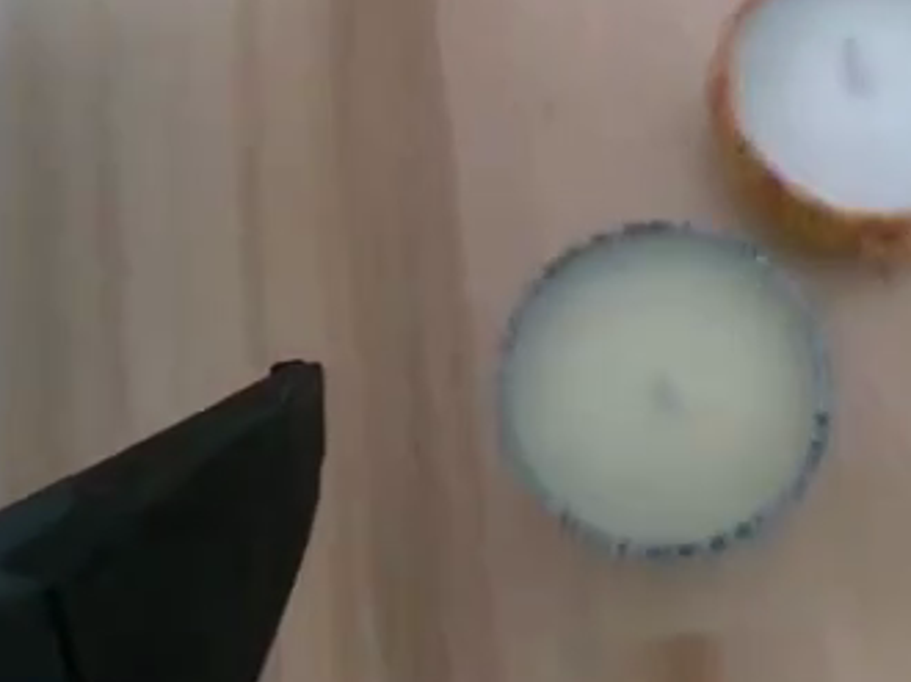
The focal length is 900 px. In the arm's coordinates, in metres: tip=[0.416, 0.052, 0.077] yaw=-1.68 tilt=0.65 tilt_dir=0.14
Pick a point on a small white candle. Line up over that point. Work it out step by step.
Small white candle: at (658, 285)
Going straight down, the gripper lands at: (688, 450)
Error right in the image ≈ -0.004 m
Error up in the image ≈ 0.032 m
Image right, in the arm's axes = (cos(yaw), sin(yaw)) = (cos(-1.68), sin(-1.68)) = (-0.109, -0.994)
Image up, in the arm's axes = (-sin(yaw), cos(yaw)) = (0.994, -0.109)
Move = error right * image right + error up * image up = -0.004 * (-0.109, -0.994) + 0.032 * (0.994, -0.109) = (0.032, 0.000) m
New position = tip + move = (0.416, 0.052) + (0.032, 0.000) = (0.448, 0.052) m
Distance to move = sqrt(0.032^2 + 0.000^2) = 0.032 m
Lined up to begin with (within 0.02 m)? 0.032 >= 0.02, so no
